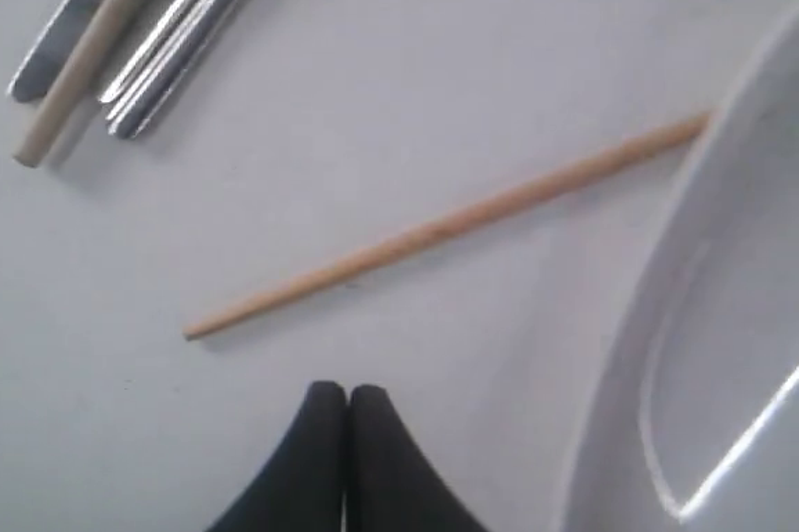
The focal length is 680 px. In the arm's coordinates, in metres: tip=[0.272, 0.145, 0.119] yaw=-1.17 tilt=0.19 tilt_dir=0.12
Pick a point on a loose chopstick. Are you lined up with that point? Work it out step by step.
Loose chopstick: at (447, 230)
Where the gripper would land: (331, 318)
Offset right in the picture ≈ 0.039 m
Offset up in the picture ≈ 0.030 m
Picture right, in the arm's axes = (cos(yaw), sin(yaw)) = (cos(-1.17), sin(-1.17)) = (0.390, -0.921)
Picture up, in the arm's axes = (-sin(yaw), cos(yaw)) = (0.921, 0.390)
Move = offset right × picture right + offset up × picture up = 0.039 × (0.390, -0.921) + 0.030 × (0.921, 0.390) = (0.043, -0.024) m
Goal = tip + move = (0.272, 0.145) + (0.043, -0.024) = (0.315, 0.121) m
Distance to move = √(0.043² + (-0.024)²) = 0.049 m
Lined up (within 0.02 m)? 0.049 ≥ 0.02, so no
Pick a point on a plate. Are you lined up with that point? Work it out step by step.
Plate: at (730, 397)
Where the gripper would land: (331, 318)
Offset right in the picture ≈ 0.143 m
Offset up in the picture ≈ -0.028 m
Picture right, in the arm's axes = (cos(yaw), sin(yaw)) = (cos(-1.17), sin(-1.17)) = (0.390, -0.921)
Picture up, in the arm's axes = (-sin(yaw), cos(yaw)) = (0.921, 0.390)
Move = offset right × picture right + offset up × picture up = 0.143 × (0.390, -0.921) + (-0.028) × (0.921, 0.390) = (0.030, -0.143) m
Goal = tip + move = (0.272, 0.145) + (0.030, -0.143) = (0.302, 0.002) m
Distance to move = √(0.030² + (-0.143)²) = 0.146 m
Lined up (within 0.02 m)? 0.146 ≥ 0.02, so no
